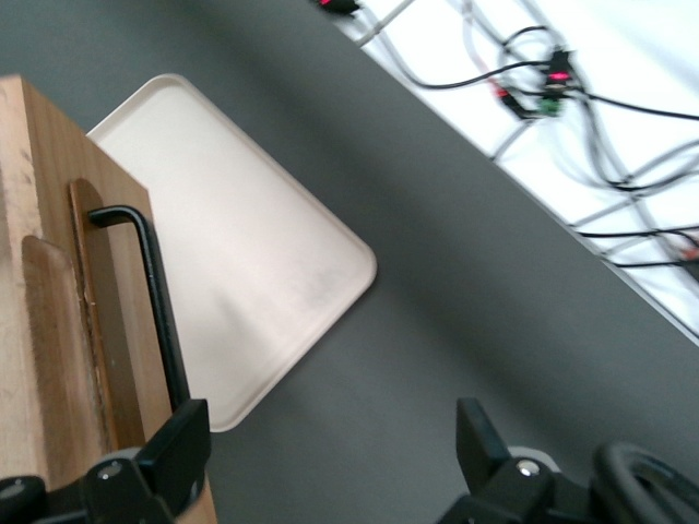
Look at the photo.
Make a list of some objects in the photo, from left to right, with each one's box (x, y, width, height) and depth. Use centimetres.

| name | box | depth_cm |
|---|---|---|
| wooden box | [0, 76, 171, 413] | 15.4 |
| white tray | [88, 75, 288, 356] | 50.1 |

